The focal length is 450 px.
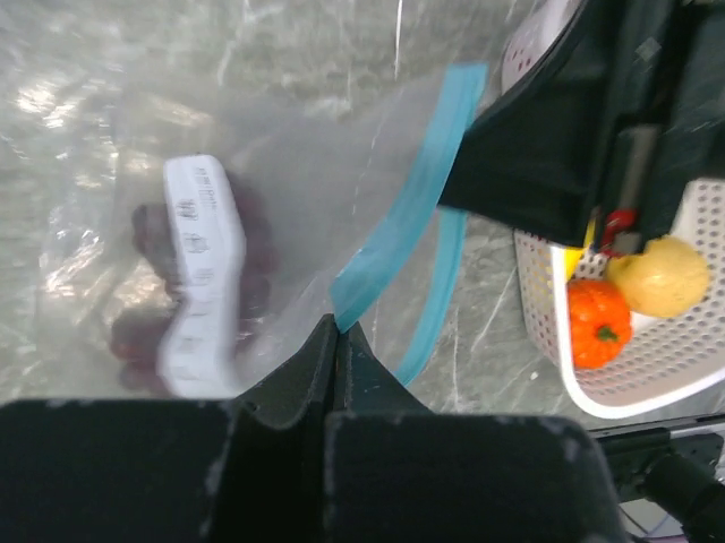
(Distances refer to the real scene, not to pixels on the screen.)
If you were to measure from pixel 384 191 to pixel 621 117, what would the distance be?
22.6 centimetres

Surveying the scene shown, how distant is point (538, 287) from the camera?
1.183ft

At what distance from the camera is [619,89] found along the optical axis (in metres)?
0.132

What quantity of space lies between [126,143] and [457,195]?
0.234 meters

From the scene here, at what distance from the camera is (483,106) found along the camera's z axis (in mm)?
358

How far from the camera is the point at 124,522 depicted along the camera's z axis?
0.028 metres

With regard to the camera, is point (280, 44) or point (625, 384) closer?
point (280, 44)

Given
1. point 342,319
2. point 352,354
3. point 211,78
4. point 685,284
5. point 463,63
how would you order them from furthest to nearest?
point 685,284
point 463,63
point 211,78
point 342,319
point 352,354

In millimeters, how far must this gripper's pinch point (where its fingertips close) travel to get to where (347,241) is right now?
211

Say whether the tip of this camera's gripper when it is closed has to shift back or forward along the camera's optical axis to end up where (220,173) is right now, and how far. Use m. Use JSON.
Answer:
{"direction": "forward", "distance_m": 0.145}

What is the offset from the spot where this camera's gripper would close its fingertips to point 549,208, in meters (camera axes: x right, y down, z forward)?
(0.078, -0.043, 0.020)

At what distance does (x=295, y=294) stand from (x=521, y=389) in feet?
0.830

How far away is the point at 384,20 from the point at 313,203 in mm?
143

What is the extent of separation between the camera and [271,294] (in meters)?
0.347

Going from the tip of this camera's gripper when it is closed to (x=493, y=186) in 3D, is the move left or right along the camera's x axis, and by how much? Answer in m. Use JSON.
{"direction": "right", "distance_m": 0.058}

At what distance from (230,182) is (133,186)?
0.065 meters

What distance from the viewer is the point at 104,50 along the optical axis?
11.00 inches

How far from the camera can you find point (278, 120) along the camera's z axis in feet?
1.046

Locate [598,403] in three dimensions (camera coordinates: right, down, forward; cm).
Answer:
(19.4, 10.5, 35.8)

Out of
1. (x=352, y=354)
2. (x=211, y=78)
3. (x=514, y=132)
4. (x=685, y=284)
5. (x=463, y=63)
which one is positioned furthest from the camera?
(x=685, y=284)

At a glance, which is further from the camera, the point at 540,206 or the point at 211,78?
the point at 211,78

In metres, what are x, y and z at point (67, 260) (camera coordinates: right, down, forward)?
(-0.203, -0.009, 0.303)

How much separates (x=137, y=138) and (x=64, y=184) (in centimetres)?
5.7

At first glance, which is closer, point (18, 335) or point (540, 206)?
point (540, 206)

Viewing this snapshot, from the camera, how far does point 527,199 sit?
17.2cm

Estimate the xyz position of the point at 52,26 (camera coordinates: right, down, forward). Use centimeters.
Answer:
(-18.9, -15.2, 26.9)

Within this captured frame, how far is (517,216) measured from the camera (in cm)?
17.8
